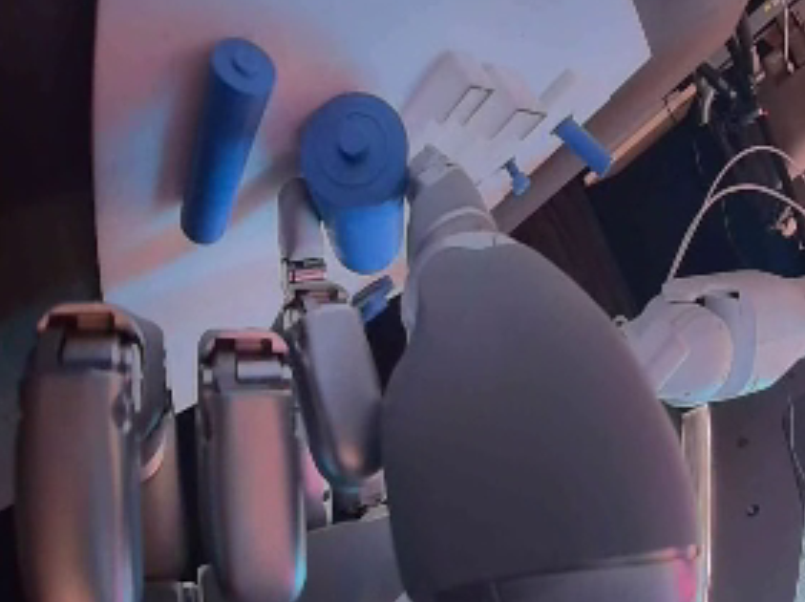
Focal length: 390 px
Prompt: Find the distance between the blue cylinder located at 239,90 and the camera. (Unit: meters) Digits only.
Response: 0.068

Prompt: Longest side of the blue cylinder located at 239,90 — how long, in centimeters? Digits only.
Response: 4.6

